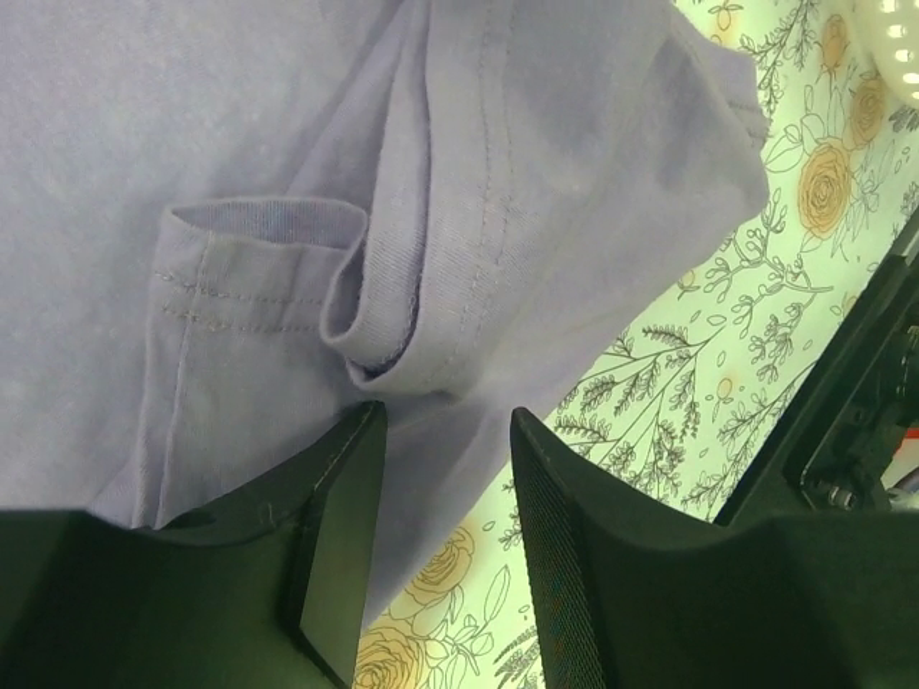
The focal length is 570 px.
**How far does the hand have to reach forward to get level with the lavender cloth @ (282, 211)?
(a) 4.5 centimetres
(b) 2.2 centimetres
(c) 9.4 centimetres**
b

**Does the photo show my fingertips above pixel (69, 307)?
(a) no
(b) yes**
a

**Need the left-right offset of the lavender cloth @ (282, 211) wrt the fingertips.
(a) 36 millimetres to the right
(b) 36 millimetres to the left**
b

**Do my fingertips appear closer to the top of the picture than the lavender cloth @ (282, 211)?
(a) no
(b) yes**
a

